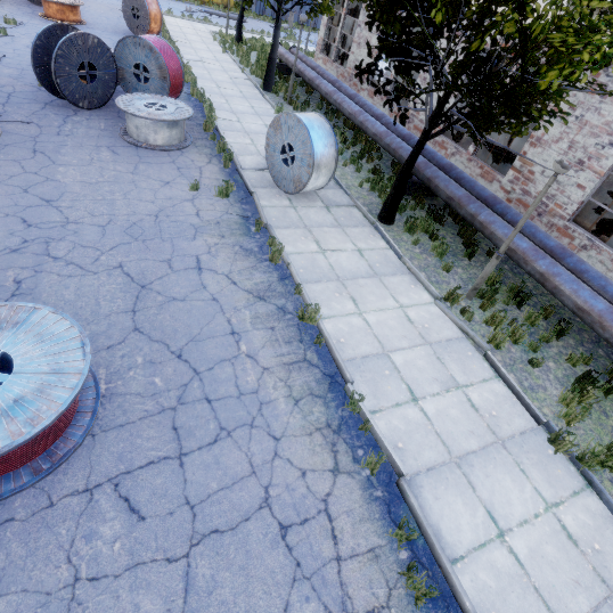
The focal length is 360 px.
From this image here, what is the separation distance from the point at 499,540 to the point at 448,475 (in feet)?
2.93

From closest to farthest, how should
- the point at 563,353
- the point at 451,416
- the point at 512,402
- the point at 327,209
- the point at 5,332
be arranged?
the point at 5,332 → the point at 451,416 → the point at 512,402 → the point at 563,353 → the point at 327,209

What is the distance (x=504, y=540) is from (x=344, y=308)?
4.25m

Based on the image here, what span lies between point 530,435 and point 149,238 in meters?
7.89

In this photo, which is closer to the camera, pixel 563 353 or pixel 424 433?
pixel 424 433

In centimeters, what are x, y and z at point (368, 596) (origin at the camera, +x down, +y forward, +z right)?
(311, 413, 67)

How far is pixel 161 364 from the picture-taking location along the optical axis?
217 inches

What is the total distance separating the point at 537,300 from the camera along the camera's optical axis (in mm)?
9179

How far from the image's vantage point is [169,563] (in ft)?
12.9

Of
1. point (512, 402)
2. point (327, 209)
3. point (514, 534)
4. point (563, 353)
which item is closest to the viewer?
point (514, 534)

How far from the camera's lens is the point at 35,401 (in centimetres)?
387

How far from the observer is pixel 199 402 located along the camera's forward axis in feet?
17.2

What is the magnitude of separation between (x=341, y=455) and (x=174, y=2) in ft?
131

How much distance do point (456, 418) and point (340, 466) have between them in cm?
224

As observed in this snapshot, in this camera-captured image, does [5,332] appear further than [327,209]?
No

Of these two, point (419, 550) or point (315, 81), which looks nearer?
point (419, 550)

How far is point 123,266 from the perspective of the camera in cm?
675

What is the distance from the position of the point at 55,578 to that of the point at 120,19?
27.8 meters

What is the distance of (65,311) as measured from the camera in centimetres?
578

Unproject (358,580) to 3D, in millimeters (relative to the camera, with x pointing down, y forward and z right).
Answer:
(3001, 4211, 572)

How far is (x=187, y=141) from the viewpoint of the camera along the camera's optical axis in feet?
36.1

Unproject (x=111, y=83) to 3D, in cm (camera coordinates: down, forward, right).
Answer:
(-714, 1127, -624)

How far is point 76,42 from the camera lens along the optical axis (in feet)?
32.3
